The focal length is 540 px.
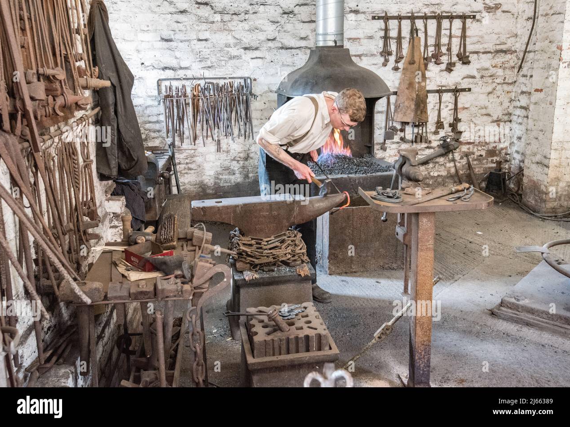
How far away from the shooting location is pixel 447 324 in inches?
154

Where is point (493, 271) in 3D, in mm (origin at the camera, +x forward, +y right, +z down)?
(4789, 1859, 521)

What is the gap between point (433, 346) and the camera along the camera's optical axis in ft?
11.8

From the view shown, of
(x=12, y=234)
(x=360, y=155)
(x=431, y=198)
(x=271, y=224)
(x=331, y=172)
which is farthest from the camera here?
(x=360, y=155)

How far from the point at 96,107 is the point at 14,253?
5.41ft

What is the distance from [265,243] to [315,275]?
1.61 ft

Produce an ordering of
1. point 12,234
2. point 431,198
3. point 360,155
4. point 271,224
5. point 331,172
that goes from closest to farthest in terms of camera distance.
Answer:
point 12,234 < point 431,198 < point 271,224 < point 331,172 < point 360,155

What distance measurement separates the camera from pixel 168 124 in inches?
237

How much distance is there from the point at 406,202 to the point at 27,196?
6.04 feet

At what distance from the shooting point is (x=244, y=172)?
6.45 metres

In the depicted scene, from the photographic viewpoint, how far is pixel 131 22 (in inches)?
225

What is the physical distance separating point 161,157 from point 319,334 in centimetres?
348

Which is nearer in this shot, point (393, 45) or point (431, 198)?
point (431, 198)

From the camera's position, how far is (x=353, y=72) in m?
5.21

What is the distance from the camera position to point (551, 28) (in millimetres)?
5965

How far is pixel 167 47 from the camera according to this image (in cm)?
586

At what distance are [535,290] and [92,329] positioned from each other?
3213 millimetres

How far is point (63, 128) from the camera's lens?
2594mm

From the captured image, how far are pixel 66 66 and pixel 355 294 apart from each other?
9.13 feet

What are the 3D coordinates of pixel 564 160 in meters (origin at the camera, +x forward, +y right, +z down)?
(6.08, 3.16, -0.60)

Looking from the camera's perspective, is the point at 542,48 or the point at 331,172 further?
the point at 542,48

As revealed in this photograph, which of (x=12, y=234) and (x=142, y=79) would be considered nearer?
(x=12, y=234)

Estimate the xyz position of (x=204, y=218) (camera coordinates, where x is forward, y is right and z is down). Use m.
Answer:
(3.43, -0.51, 0.03)
